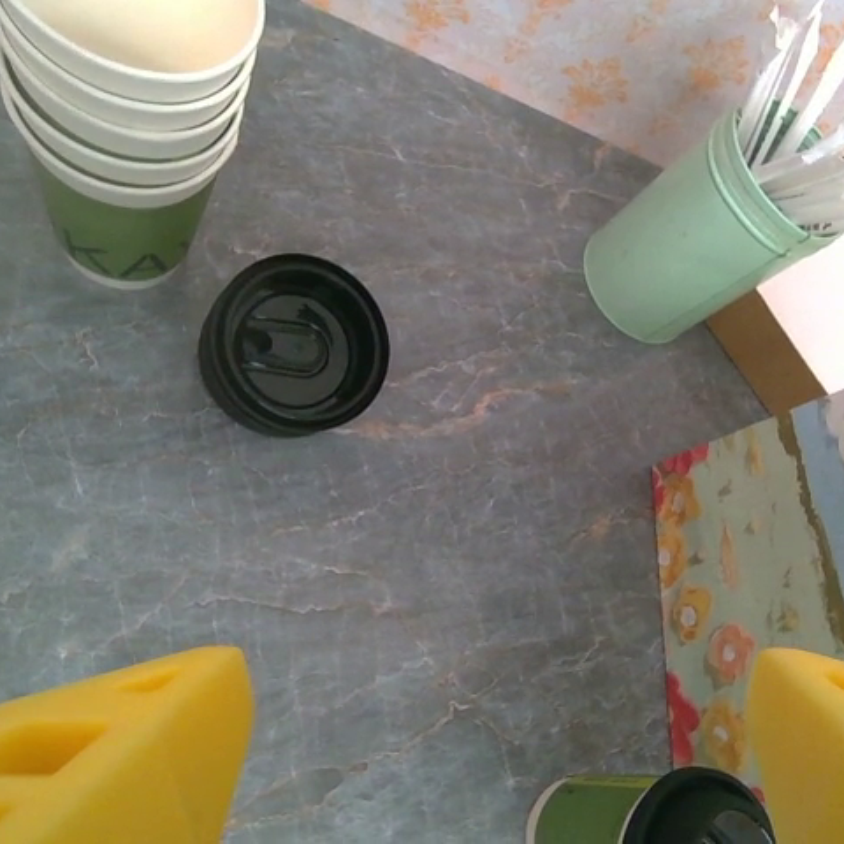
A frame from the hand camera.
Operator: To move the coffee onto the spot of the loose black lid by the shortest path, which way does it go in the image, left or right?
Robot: left
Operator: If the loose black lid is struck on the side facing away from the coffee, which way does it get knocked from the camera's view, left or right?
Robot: right
